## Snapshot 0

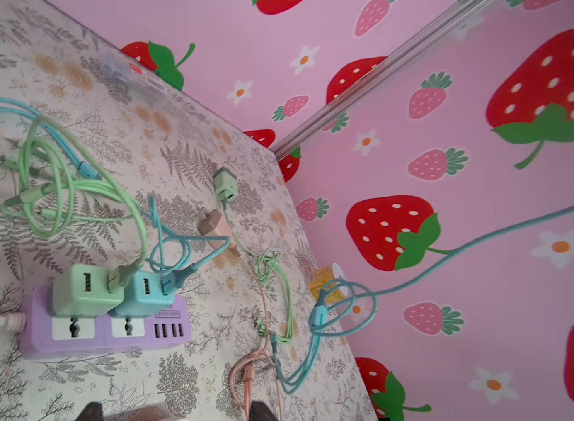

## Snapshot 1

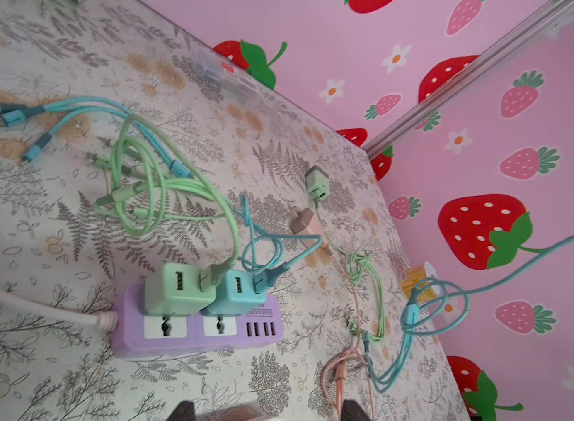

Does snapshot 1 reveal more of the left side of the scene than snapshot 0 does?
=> yes
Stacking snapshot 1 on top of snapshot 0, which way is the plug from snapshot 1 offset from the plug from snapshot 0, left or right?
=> right
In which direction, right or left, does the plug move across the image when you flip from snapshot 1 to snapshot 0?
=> left
